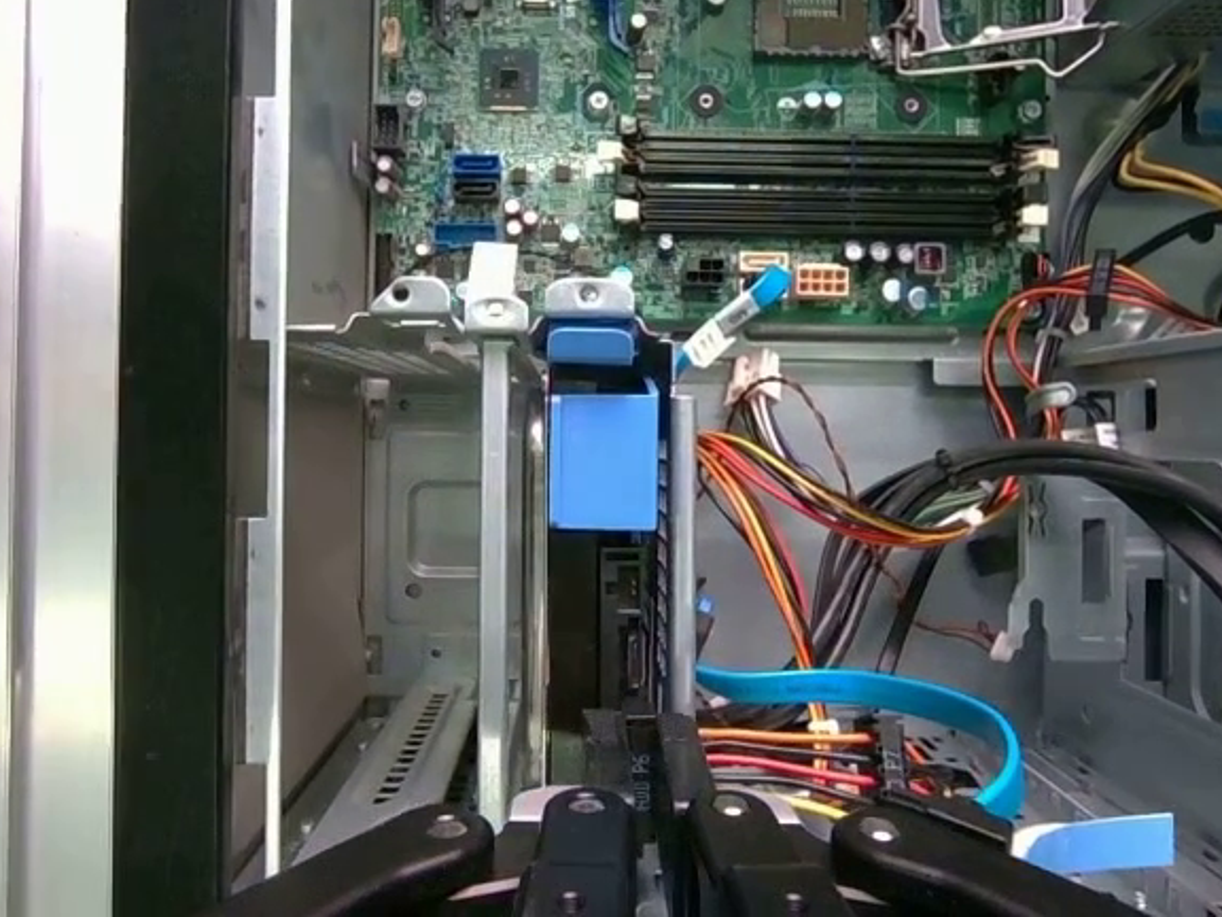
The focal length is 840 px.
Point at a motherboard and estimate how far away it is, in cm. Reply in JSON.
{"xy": [641, 90], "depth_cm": 30.1}
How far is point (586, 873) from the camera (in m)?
0.09
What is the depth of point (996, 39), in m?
0.29
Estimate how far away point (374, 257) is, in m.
0.30
